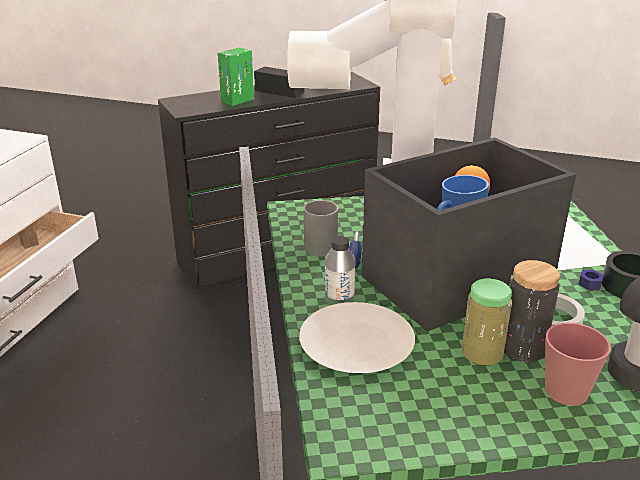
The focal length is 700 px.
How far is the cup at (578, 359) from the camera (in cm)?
101.5
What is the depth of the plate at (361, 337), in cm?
113.8
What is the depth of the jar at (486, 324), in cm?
108.3
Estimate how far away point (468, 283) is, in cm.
117.0
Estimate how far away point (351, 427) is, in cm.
97.8
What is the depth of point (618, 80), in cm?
338.4
